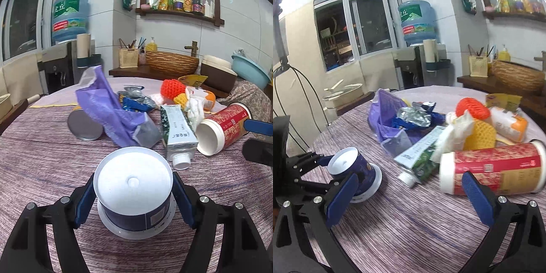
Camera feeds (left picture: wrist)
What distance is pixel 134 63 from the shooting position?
0.877 metres

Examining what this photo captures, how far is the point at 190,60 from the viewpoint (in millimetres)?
643

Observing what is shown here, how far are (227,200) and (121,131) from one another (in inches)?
7.78

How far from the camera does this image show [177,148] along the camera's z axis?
0.174 metres

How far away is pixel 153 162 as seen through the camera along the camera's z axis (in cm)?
10.5

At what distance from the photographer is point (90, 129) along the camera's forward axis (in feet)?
0.715

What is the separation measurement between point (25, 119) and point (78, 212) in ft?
1.300

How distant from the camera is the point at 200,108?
20.0 cm

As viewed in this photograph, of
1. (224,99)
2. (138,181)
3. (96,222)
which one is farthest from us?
(224,99)

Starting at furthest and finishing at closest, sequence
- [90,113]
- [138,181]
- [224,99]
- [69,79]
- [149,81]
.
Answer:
[69,79] → [224,99] → [149,81] → [90,113] → [138,181]

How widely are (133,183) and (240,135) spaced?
9.80 inches

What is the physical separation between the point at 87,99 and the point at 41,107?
299 mm

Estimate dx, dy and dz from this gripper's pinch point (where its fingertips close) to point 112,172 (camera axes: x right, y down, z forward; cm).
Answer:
(-1.7, -1.1, -3.1)

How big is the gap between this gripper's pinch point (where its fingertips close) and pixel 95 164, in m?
0.088

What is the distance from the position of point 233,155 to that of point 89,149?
292 mm

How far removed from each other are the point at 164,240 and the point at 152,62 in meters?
0.872

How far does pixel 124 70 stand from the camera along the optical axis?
784 millimetres

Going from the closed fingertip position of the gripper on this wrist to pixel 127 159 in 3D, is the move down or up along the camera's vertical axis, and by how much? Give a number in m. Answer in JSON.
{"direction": "up", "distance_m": 0.020}

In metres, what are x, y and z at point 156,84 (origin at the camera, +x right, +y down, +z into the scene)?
(0.083, -0.218, 0.509)

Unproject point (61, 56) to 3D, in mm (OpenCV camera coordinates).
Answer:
(-474, -514, 600)

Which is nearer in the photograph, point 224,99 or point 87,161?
point 87,161

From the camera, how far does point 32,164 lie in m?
0.173

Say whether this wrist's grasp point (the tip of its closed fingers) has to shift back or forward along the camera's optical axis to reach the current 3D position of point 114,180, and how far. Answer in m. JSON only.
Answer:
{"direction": "back", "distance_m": 0.036}

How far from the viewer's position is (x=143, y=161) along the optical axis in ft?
0.346

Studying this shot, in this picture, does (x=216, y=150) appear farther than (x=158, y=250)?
Yes

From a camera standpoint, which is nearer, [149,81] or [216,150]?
[216,150]

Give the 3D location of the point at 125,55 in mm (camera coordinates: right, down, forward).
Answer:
(-81, -595, 814)
